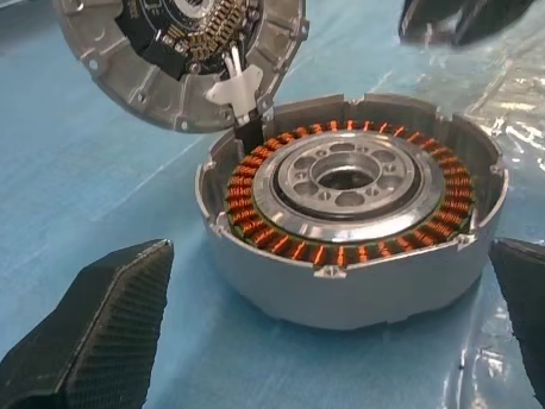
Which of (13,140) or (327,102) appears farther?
(13,140)

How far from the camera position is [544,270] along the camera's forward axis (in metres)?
0.081

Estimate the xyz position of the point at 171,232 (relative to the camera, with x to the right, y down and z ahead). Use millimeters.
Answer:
(-40, 11, 185)

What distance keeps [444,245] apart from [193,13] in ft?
0.322

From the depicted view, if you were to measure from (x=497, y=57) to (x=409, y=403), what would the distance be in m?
0.240

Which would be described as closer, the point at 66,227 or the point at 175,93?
the point at 175,93

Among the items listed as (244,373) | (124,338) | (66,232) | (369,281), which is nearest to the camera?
(124,338)

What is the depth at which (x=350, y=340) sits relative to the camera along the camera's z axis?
5.45 inches

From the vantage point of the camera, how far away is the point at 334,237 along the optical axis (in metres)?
0.122

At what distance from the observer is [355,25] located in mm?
353

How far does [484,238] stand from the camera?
121mm

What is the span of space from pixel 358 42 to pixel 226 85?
20.6cm

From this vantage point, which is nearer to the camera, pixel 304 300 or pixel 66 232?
pixel 304 300

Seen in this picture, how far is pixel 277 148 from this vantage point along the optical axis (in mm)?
156

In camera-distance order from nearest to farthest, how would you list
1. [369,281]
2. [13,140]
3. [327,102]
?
[369,281] < [327,102] < [13,140]

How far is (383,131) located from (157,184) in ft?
0.347

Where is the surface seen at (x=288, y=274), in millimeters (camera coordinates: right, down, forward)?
(4, 17, 115)

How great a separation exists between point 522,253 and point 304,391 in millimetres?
70

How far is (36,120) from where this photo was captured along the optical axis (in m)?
0.286

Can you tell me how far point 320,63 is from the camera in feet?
0.990

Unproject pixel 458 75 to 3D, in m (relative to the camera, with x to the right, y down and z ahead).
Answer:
(0.108, -0.075, 0.271)

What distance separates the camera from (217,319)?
0.149m

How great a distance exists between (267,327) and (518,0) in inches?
5.19
